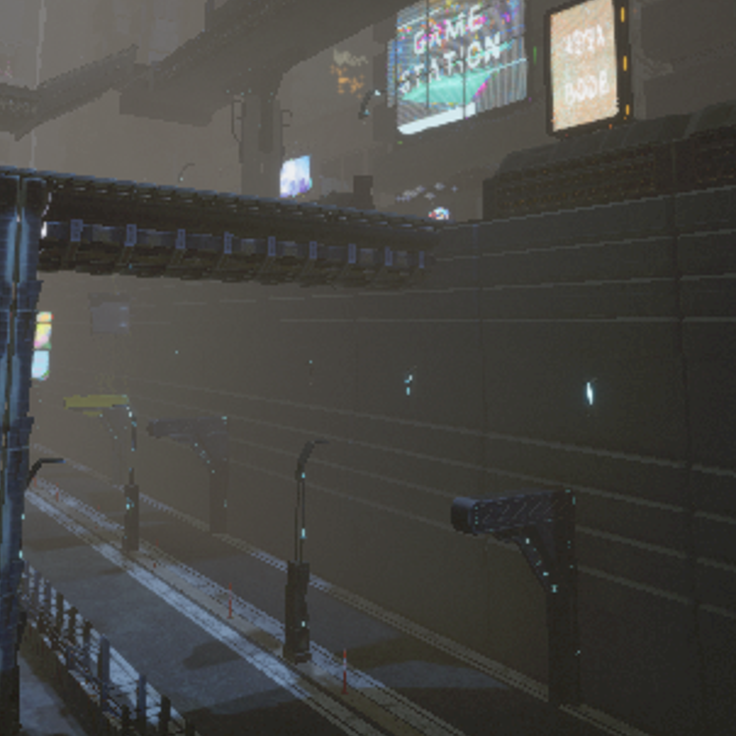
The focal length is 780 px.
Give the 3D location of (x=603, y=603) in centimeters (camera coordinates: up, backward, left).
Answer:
(-522, -2053, -535)

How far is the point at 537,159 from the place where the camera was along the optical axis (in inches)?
867

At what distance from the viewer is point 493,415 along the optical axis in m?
23.2

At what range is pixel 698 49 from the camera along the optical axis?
97.8 feet

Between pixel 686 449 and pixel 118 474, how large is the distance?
33485 millimetres

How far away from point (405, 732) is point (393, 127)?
100 ft

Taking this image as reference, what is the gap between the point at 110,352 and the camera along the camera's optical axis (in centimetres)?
4743

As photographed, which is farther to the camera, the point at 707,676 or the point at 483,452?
the point at 483,452

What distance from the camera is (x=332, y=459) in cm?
2901

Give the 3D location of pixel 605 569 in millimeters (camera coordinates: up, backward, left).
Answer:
(-4450, -20450, -5433)

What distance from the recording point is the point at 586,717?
2052 cm

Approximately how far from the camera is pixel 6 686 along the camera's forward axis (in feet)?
56.5

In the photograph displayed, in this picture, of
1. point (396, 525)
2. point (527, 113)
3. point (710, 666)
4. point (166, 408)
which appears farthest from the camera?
point (166, 408)

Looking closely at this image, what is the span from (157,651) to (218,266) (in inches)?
421

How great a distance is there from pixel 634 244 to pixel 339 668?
1319cm

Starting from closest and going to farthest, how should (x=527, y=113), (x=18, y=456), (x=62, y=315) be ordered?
1. (x=18, y=456)
2. (x=527, y=113)
3. (x=62, y=315)

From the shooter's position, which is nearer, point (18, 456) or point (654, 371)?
point (18, 456)

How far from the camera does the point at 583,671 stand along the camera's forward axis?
21381 millimetres

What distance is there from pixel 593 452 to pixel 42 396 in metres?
48.3

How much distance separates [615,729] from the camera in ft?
65.7

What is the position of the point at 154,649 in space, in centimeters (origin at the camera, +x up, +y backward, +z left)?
(-746, -2276, 601)

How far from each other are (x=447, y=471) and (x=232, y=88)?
27.7m

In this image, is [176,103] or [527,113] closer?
[527,113]
